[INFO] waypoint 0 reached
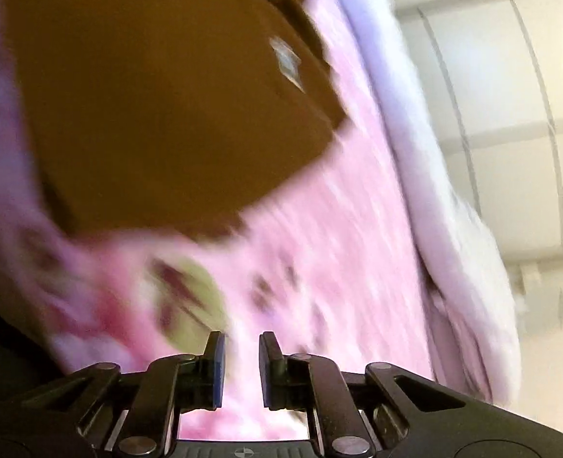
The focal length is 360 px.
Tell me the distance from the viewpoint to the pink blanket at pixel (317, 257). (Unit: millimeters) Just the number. 311
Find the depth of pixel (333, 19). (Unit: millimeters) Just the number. 673
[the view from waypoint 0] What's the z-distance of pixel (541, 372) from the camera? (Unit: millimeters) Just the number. 1266
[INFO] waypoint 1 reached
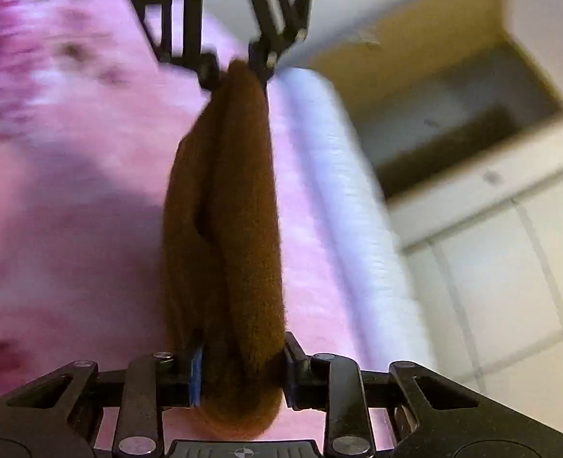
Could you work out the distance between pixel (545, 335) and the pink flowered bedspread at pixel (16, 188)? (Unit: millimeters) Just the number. 2019
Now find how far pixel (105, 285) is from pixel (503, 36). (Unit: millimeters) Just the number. 2683
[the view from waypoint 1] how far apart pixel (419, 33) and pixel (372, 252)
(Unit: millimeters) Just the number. 1633
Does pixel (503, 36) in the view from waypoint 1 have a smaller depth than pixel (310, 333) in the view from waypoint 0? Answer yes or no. No
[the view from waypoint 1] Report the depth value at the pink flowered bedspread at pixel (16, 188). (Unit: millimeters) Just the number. 215
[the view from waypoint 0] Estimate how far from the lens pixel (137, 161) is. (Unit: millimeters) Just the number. 156
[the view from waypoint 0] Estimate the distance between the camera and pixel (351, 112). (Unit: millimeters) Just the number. 591
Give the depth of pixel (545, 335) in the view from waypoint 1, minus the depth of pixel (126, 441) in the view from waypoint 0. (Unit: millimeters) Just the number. 1353
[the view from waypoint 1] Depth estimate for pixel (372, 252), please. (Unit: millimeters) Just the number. 844
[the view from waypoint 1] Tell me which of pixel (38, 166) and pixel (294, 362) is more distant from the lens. pixel (38, 166)
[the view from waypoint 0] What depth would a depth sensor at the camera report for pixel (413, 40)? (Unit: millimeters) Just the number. 1677
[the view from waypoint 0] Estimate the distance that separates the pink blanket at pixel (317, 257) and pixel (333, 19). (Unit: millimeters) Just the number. 599
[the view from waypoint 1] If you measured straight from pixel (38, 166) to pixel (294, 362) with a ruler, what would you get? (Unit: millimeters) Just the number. 256
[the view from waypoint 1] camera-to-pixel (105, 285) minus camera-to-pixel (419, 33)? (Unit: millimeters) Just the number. -1526
